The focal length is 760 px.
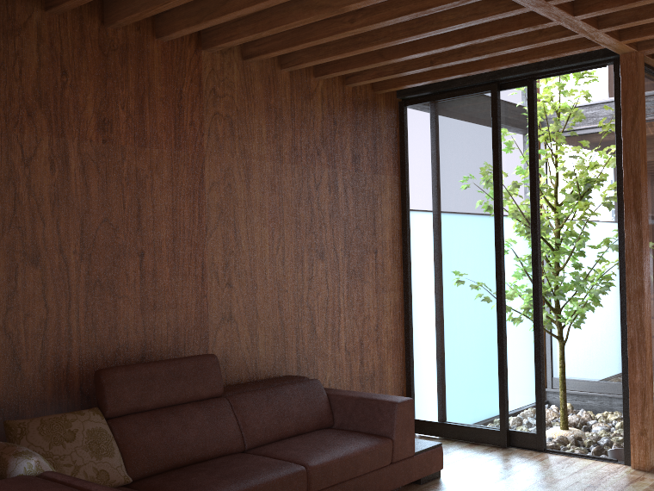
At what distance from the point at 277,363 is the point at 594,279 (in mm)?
2677

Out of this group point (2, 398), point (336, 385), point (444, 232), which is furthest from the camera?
point (444, 232)

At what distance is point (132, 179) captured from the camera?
3.67m

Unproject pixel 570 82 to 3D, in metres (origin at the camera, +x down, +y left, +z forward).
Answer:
(-1.43, -2.12, 6.57)

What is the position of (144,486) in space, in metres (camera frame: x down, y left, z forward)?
(0.97, 0.73, 3.11)

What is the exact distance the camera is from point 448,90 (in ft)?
16.4

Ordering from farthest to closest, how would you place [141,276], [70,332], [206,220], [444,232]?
[444,232], [206,220], [141,276], [70,332]

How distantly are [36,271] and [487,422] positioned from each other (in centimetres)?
285

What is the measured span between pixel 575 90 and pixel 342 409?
9.60 ft

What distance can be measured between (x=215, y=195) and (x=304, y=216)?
0.66 metres

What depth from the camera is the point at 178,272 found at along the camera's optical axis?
12.6 ft

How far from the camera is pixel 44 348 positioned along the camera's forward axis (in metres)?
3.32

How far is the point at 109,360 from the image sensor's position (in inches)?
140

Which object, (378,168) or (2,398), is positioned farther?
(378,168)

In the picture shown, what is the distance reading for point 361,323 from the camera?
486 centimetres

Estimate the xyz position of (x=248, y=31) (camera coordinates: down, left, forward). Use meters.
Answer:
(-1.04, 0.38, 3.76)

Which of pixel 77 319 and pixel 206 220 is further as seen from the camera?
pixel 206 220

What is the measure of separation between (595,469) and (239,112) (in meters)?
2.77

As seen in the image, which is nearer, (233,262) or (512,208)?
(233,262)

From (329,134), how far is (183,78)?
42.7 inches

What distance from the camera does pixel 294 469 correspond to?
3.29 meters

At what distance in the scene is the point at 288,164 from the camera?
174 inches

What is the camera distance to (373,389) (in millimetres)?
4926
